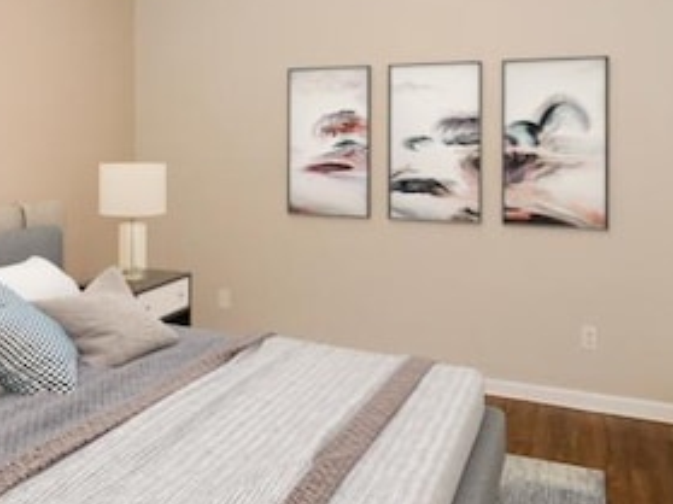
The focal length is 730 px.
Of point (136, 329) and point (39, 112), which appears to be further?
point (39, 112)

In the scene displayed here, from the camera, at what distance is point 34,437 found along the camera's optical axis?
215 cm

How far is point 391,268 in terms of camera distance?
4.52 m

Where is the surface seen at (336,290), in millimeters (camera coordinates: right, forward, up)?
(-24, 4652, -225)

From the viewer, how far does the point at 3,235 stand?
3.41 meters

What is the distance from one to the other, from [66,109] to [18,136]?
458 mm

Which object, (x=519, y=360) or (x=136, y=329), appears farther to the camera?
(x=519, y=360)

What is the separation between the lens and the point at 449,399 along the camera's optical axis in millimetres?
2651

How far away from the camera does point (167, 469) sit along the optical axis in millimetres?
1957

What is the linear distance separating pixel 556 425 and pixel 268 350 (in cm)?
178

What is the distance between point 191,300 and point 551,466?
231 centimetres

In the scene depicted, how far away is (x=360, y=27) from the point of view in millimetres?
4350

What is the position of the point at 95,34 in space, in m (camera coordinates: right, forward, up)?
(-1.56, 4.42, 1.40)

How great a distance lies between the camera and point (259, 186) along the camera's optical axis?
4.71 m

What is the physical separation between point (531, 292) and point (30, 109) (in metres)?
3.01

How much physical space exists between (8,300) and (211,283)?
7.24 ft

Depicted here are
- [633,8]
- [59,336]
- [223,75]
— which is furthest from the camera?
[223,75]

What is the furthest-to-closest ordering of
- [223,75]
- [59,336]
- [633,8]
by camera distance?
[223,75] → [633,8] → [59,336]

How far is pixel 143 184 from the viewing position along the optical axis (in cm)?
395

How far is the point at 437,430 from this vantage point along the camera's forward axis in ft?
7.78

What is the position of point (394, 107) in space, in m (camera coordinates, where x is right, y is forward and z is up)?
(0.33, 4.34, 0.87)

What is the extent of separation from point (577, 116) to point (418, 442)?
243 cm

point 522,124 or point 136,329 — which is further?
point 522,124
